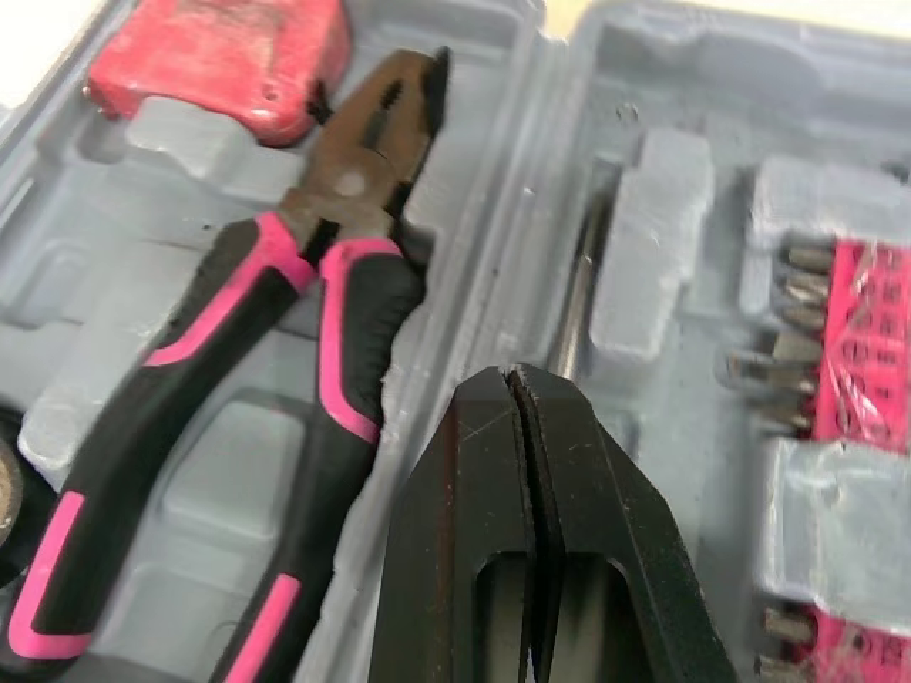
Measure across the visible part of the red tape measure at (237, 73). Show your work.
Real size ≈ 6.5 cm
Edge pixels: (90, 73), (342, 73)
Size in the image = 342 - 90 = 252 px
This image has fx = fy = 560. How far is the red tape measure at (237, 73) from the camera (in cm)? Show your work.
Distance from the camera = focal length * real size / size in the image = 560 * 6.5 / 252 = 14.4 cm
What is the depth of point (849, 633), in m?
0.094
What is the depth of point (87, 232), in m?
0.132
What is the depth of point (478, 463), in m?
0.067
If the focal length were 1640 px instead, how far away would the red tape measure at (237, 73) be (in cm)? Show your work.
Distance from the camera = focal length * real size / size in the image = 1640 * 6.5 / 252 = 42.3 cm
